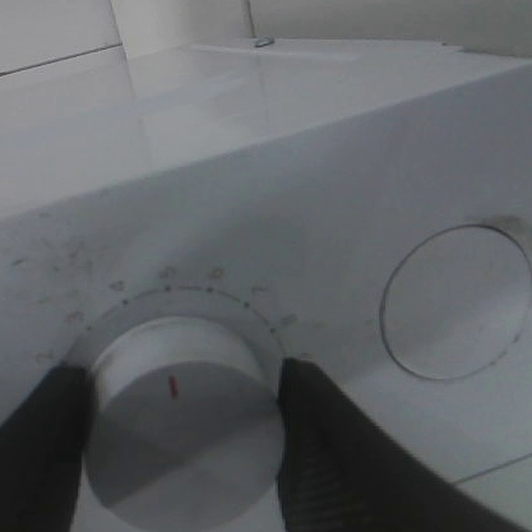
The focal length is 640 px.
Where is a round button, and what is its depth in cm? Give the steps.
Location: (457, 301)
Endpoints: (397, 363), (517, 243)
Size in pixels = sqrt((517 - 397)^2 + (363 - 243)^2) = 170 px
Actual size: about 3.5 cm
Distance from the camera = focal length * actual size / size in pixels = 640 * 3.5 / 170 = 13.2 cm
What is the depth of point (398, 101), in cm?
12.3
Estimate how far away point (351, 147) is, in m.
0.122
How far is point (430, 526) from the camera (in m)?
0.068
